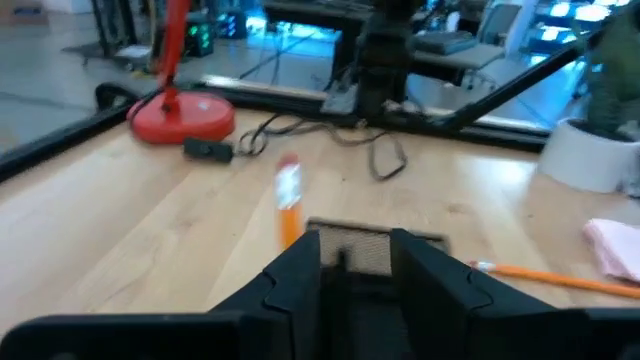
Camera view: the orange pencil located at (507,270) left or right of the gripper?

right

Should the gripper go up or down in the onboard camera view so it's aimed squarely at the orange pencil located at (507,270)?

down

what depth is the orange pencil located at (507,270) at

about 287 mm

